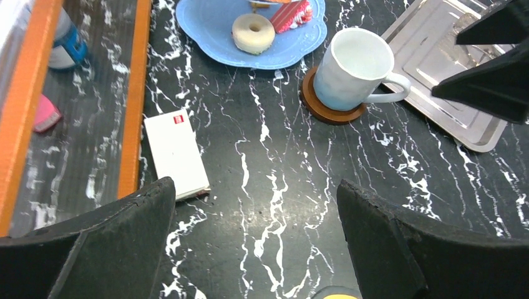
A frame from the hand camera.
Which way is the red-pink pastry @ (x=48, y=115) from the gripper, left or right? From what I can see, left.
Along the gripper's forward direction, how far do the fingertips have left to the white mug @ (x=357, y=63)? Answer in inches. It's 10.3 in.
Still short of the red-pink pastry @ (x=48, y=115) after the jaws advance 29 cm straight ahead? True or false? false
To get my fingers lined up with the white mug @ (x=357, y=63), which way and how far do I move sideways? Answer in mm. For the white mug @ (x=357, y=63): 142 mm to the right.
